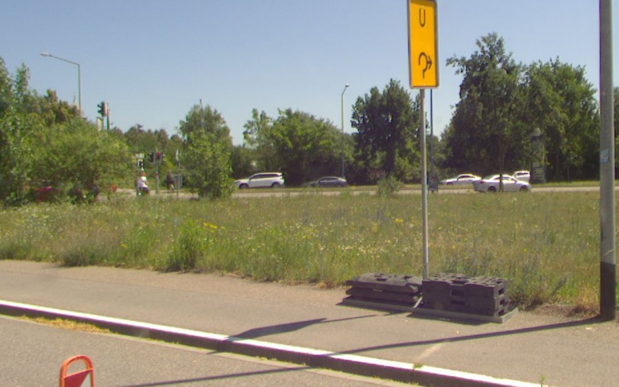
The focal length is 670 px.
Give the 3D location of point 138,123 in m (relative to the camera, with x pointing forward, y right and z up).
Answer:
(61.47, -14.99, 6.01)

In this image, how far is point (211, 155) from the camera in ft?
106

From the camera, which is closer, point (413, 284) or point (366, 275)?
point (413, 284)

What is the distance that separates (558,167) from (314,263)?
70805mm

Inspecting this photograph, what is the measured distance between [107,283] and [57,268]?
183cm

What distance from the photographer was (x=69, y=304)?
808cm

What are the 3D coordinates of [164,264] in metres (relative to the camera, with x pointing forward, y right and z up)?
(10.48, -2.17, -1.04)

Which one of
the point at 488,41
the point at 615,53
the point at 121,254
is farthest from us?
the point at 488,41

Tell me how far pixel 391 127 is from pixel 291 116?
33.4ft

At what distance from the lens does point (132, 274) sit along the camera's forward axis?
32.9 feet

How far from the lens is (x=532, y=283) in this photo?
22.5ft

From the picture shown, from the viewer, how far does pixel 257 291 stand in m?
8.39

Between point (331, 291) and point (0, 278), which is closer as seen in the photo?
point (331, 291)

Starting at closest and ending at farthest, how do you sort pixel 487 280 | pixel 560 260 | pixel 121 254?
pixel 487 280 < pixel 560 260 < pixel 121 254

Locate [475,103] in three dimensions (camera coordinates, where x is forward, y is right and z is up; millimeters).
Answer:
(42911, 10939, 5686)

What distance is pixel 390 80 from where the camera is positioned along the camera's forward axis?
224 ft

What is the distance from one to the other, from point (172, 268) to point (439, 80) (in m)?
5.12

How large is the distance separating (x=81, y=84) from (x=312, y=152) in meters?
24.8

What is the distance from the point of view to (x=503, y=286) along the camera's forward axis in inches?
252

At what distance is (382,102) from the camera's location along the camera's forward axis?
67612mm

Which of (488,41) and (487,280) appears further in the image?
(488,41)

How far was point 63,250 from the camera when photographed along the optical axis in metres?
11.3

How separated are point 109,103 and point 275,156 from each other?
3298cm
